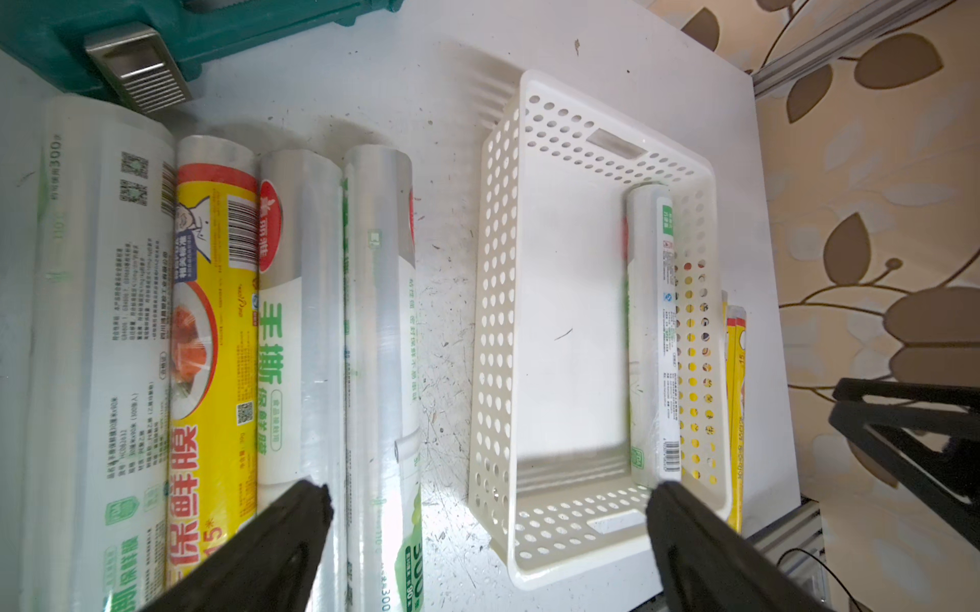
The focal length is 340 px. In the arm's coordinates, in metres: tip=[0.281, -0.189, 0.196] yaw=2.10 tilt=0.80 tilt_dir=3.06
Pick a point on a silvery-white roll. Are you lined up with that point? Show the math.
Silvery-white roll: at (103, 277)
Going straight down, the gripper lands at: (375, 421)
Offset right in the picture ≈ -0.129 m
Offset up in the picture ≈ 0.072 m
Picture right, in the arm's axes = (cos(yaw), sin(yaw)) = (cos(2.10), sin(2.10)) = (-0.505, 0.863)
Picture up, in the arm's axes = (-sin(yaw), cos(yaw)) = (-0.863, -0.505)
Move = offset right × picture right + offset up × picture up = -0.129 × (-0.505, 0.863) + 0.072 × (-0.863, -0.505) = (0.003, -0.148) m
Goal = tip + move = (0.281, -0.189) + (0.003, -0.148) = (0.284, -0.337) m
Length of the move = √(0.003² + (-0.148)²) = 0.148 m
Lined up (within 0.02 m)? 0.148 ≥ 0.02, so no
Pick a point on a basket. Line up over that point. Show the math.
Basket: at (556, 500)
Going straight down, the gripper lands at: (375, 421)
Offset right in the picture ≈ 0.164 m
Offset up in the picture ≈ -0.078 m
Picture right, in the arm's axes = (cos(yaw), sin(yaw)) = (cos(2.10), sin(2.10)) = (-0.505, 0.863)
Picture up, in the arm's axes = (-sin(yaw), cos(yaw)) = (-0.863, -0.505)
Move = offset right × picture right + offset up × picture up = 0.164 × (-0.505, 0.863) + (-0.078) × (-0.863, -0.505) = (-0.016, 0.181) m
Goal = tip + move = (0.281, -0.189) + (-0.016, 0.181) = (0.265, -0.008) m
Length of the move = √((-0.016)² + 0.181²) = 0.182 m
Lined up already (within 0.02 m)? 0.182 ≥ 0.02, so no
